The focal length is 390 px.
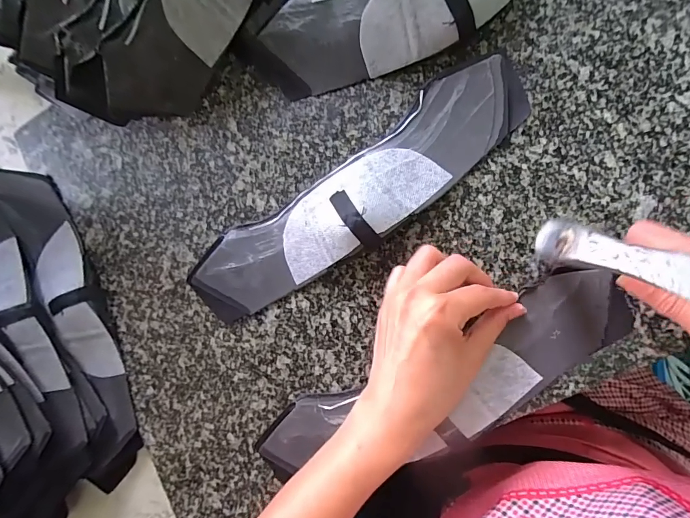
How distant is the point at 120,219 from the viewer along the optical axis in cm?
39.9

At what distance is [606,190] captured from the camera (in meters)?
0.271

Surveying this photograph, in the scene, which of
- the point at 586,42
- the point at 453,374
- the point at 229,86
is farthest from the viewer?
the point at 229,86

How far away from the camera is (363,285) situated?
329 millimetres

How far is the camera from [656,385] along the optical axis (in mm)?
395

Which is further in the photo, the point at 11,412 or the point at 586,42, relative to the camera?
the point at 11,412

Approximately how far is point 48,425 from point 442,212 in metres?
0.398

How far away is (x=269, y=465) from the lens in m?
0.356

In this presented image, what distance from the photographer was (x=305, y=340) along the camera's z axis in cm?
34.5

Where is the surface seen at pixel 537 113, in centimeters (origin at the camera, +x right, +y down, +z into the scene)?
(14.9, -11.3, 28.5)

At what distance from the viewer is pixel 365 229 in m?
0.297

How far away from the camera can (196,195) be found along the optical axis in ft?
1.225

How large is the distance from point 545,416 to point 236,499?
1.022 feet

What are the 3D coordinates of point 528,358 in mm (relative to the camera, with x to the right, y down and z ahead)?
(143, 77, 286)

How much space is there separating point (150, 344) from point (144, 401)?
56 millimetres

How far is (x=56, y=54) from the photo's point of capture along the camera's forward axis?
0.343 metres

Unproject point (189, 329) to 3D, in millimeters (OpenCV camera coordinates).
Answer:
(-142, 65, 379)

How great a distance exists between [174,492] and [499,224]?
385 millimetres

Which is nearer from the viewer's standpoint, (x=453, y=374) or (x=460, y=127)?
(x=453, y=374)

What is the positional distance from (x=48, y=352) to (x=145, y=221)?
14.5 cm

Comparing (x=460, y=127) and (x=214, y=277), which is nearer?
(x=460, y=127)

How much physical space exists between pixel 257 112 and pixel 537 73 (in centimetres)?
23.6

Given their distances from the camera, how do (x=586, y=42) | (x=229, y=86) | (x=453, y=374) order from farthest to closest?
(x=229, y=86) > (x=586, y=42) > (x=453, y=374)
